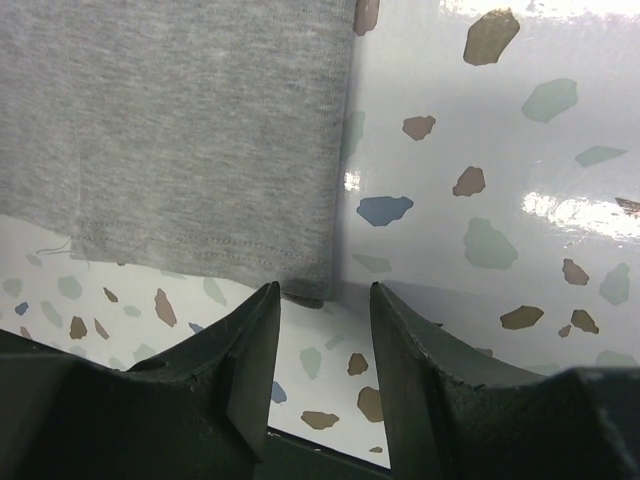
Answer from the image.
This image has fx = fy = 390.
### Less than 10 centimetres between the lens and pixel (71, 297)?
no

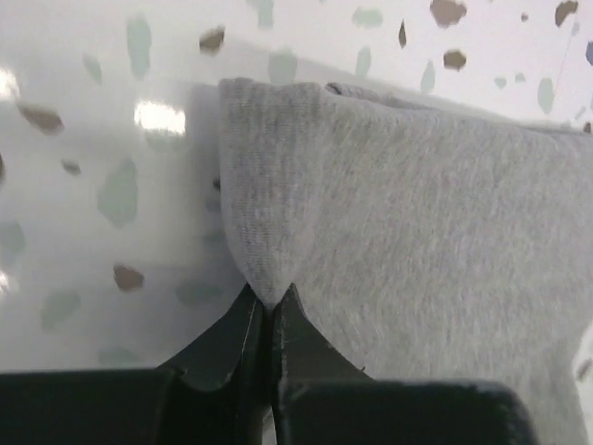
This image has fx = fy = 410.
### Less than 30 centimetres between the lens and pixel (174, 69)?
yes

